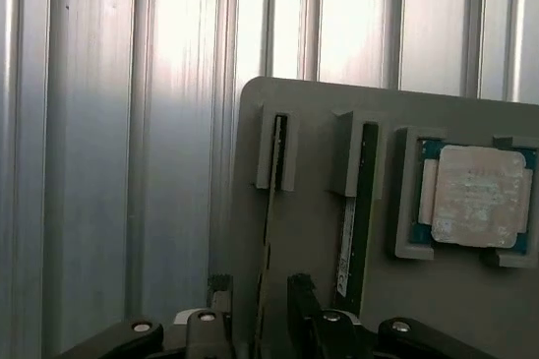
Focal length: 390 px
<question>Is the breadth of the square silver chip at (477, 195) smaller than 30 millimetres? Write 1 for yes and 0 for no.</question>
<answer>0</answer>
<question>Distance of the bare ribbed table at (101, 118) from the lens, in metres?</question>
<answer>0.181 metres</answer>
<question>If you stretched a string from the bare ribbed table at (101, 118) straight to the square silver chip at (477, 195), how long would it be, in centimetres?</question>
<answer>17.1 centimetres</answer>
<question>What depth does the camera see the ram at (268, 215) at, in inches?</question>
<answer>6.2 inches</answer>
